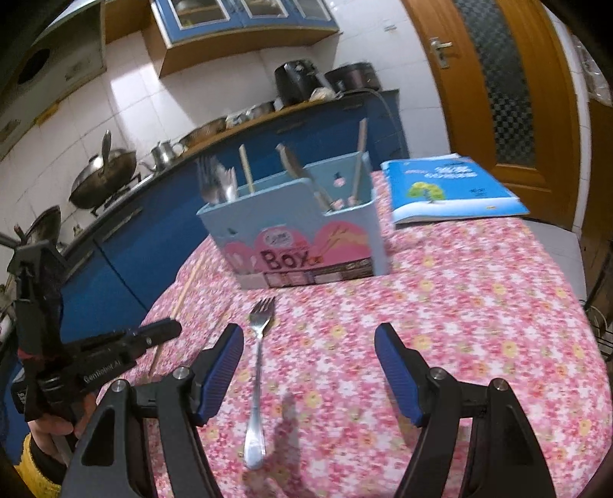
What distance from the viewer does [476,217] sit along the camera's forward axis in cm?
23.1

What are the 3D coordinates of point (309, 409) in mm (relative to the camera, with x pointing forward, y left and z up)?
(142, -1, -99)

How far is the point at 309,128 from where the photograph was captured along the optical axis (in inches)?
31.21

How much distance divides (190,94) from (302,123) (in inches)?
26.23

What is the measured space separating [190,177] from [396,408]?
697 mm

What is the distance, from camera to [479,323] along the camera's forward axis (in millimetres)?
139

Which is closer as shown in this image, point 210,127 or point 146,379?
point 146,379

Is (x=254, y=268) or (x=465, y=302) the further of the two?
(x=254, y=268)

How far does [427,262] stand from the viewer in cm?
22.9

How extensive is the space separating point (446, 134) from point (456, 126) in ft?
0.59

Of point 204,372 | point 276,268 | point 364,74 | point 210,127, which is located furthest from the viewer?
point 364,74

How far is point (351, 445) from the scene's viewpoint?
0.370 ft

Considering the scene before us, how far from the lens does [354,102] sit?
35.25 inches

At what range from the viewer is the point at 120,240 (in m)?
0.49

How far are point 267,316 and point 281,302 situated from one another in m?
0.03

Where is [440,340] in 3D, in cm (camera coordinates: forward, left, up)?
(14.4, -9.6, -5.3)

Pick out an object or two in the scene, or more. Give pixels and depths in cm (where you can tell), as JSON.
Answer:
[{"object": "pink floral cloth", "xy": [460, 326], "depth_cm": 14.5}, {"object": "wooden door", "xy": [498, 96]}, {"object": "box", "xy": [299, 230], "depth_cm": 21.2}, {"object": "fork", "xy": [258, 368], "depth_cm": 18.4}, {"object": "blue book", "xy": [448, 188], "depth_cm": 29.7}, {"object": "chopstick", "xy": [180, 299], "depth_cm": 32.6}]

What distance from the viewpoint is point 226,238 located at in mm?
247
